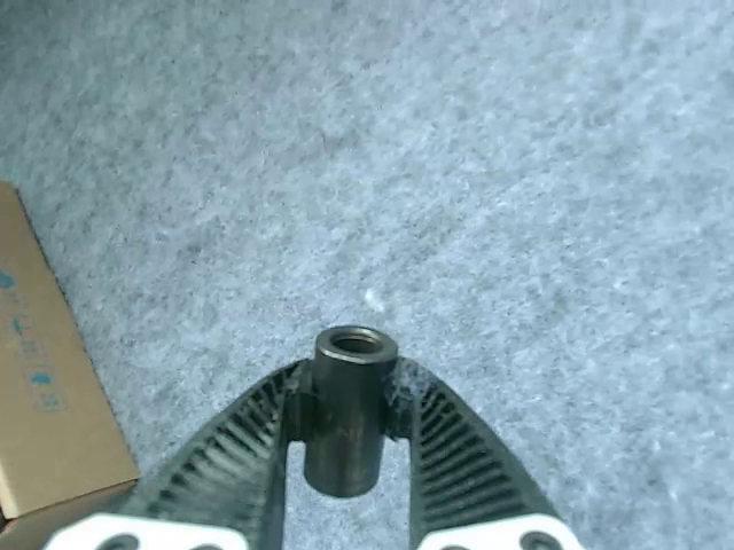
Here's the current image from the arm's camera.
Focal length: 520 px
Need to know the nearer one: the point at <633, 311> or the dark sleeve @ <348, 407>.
dark sleeve @ <348, 407>

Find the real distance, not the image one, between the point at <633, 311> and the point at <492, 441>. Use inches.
3

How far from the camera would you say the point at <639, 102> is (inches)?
6

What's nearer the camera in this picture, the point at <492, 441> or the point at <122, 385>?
point at <492, 441>

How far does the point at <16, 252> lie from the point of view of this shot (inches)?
8

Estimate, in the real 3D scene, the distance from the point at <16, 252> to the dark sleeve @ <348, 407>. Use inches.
7

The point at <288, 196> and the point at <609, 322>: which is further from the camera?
point at <288, 196>

